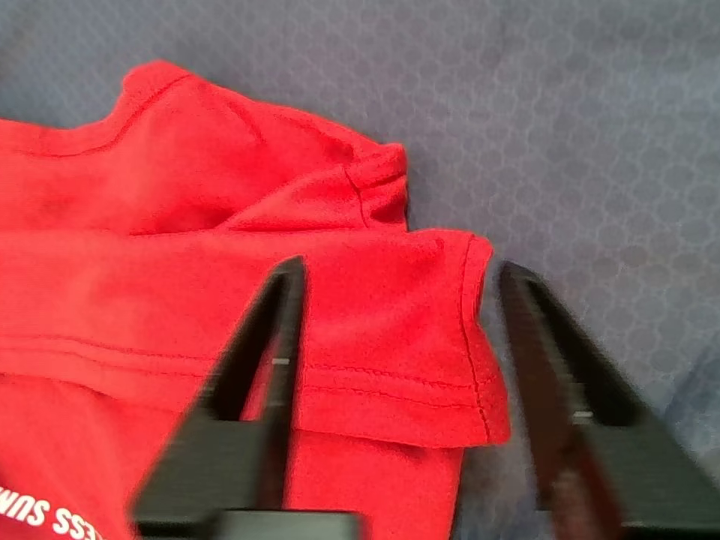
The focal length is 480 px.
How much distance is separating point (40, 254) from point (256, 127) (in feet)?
0.36

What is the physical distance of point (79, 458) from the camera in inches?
8.07

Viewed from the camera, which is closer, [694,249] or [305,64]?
[694,249]

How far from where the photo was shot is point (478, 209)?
15.3 cm

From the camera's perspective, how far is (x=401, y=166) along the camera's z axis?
15.7cm

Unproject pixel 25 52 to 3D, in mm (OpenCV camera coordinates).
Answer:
(-167, -109, 239)

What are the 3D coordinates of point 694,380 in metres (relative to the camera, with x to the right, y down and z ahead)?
(0.091, 0.030, 0.128)

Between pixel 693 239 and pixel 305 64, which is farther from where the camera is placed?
pixel 305 64

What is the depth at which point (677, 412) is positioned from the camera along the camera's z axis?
12.9cm

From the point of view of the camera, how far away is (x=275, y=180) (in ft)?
0.56

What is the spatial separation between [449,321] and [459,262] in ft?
0.06

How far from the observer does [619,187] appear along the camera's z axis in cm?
13.6

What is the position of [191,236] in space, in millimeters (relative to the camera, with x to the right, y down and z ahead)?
(-60, -12, 172)

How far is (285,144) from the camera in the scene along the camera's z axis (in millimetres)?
173

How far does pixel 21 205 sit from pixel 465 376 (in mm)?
216

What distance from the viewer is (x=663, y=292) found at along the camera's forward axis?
131 mm

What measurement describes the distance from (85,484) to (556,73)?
23.8 cm

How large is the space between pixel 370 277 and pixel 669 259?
0.273 ft

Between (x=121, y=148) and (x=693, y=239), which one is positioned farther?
(x=121, y=148)

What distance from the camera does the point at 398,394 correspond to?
0.463 feet

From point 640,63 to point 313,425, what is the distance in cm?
14.2
